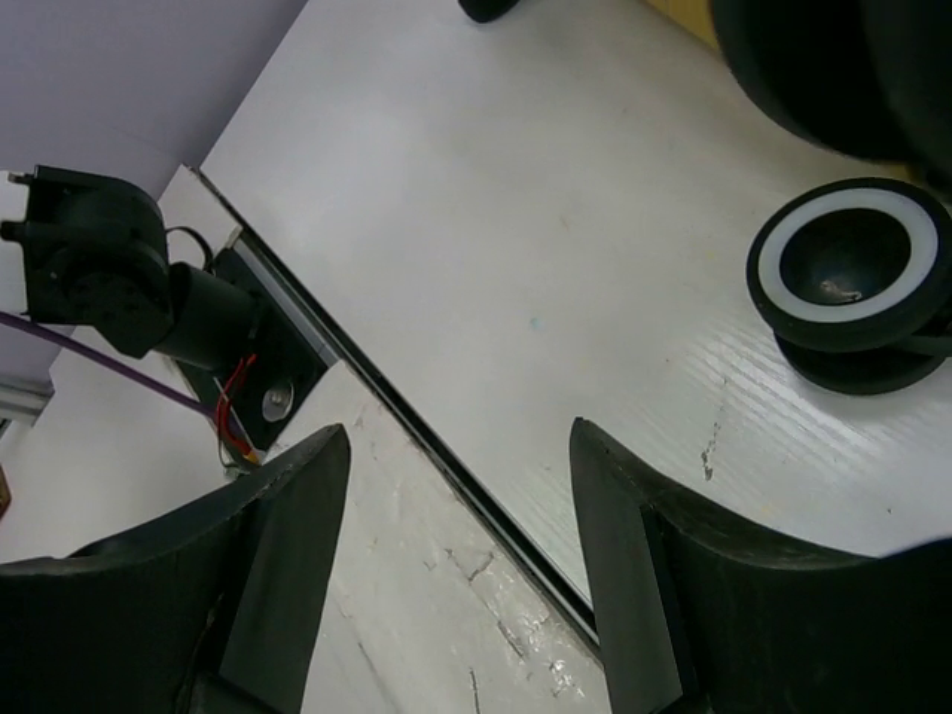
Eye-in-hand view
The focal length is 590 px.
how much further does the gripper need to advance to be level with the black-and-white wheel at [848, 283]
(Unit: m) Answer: 0.046 m forward.
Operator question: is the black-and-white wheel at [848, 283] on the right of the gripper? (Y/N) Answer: Y
